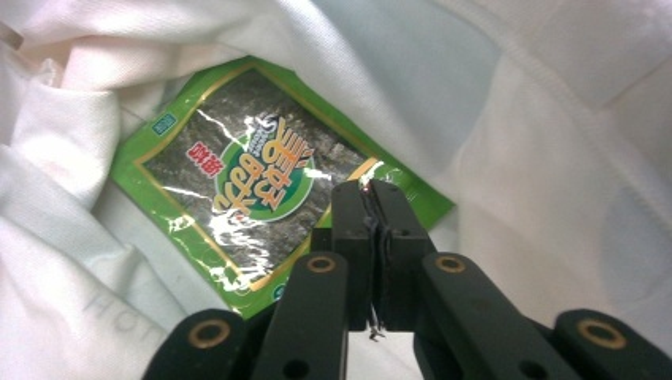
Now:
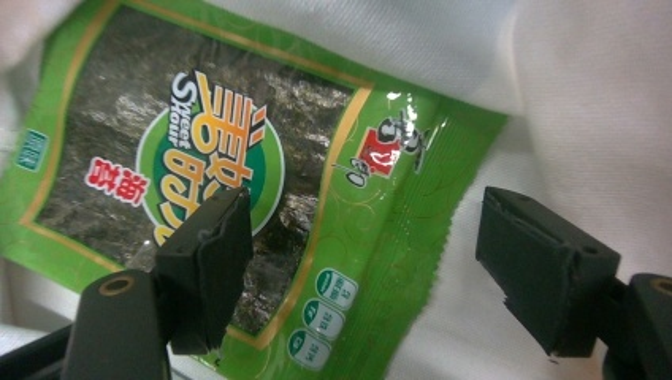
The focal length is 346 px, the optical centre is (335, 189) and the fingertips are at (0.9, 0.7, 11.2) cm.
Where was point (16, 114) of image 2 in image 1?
[159, 102]
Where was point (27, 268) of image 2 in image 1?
[122, 188]
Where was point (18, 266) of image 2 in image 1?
[114, 186]
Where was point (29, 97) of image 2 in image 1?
[172, 95]
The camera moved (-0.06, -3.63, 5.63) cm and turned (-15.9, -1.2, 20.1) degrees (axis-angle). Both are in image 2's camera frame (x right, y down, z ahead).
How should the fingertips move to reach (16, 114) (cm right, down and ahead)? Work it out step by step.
Same point in image 1: (159, 102)
Lens distortion: small
Without the rotation = (159, 102) rotated by (15.9, 1.2, -20.1) degrees = (115, 67)
Parallax in x = 115 - 16 = 99 px
Pixels from centre = 115 - 335 = -220 px
Depth = (focal length * move right - pixels from centre * move ahead) / parallax = (346 * (-0.06) - (-220) * 5.63) / 99 = (-20.76 - (-1238.6)) / 99 = 1217.84 / 99 = 12.3 cm
Right of the camera: about -11.5 cm
Down from the camera: about -2.7 cm
From the fingertips = (right, down, depth) - fingertips = (-11.5, -2.7, 12.3) - (0.9, 0.7, 11.2) = (-12.4, -3.4, 1.1) cm
Would the fingertips close on that exact spot? no
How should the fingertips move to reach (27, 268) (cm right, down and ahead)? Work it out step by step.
Same point in image 1: (122, 188)
Lens distortion: small
Without the rotation = (122, 188) rotated by (15.9, 1.2, -20.1) degrees = (126, 166)
Parallax in y = 166 - 268 = -102 px
Pixels from centre = 166 - 189 = -23 px
Depth = (focal length * move down - pixels from centre * move ahead) / parallax = (346 * (-3.63) - (-23) * 5.63) / (-102) = (-1255.98 - (-129.49)) / (-102) = -1126.49 / (-102) = 11.0 cm
Right of the camera = (x - centre x) * depth / focal length = (27 - 335) * 11.0 / 346 = -9.8 cm
Down from the camera = (y - centre y) * depth / focal length = (268 - 189) * 11.0 / 346 = 2.5 cm
From the fingertips = (right, down, depth) - fingertips = (-9.8, 2.5, 11.0) - (0.9, 0.7, 11.2) = (-10.7, 1.8, -0.2) cm
Would the fingertips close on that exact spot? no
